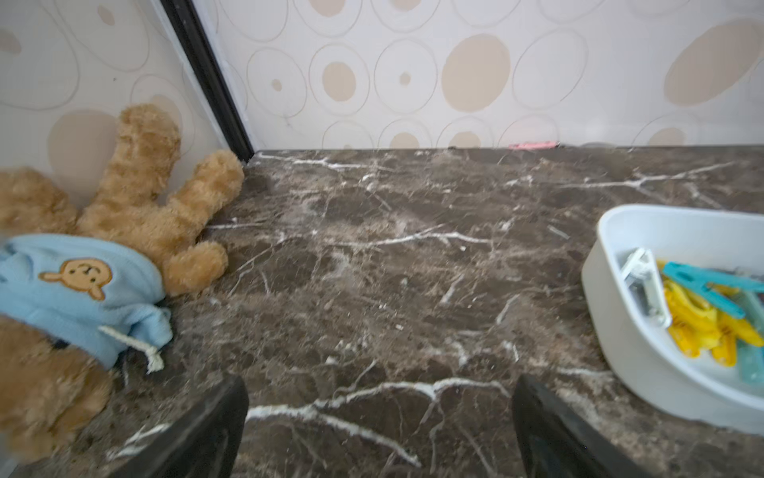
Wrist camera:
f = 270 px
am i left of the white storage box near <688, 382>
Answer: yes
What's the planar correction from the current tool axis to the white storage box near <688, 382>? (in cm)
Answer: right: 18.2; down: 5.2
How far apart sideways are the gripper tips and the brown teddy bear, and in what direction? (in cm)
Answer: left: 24.9
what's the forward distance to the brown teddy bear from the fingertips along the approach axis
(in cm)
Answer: 18.7
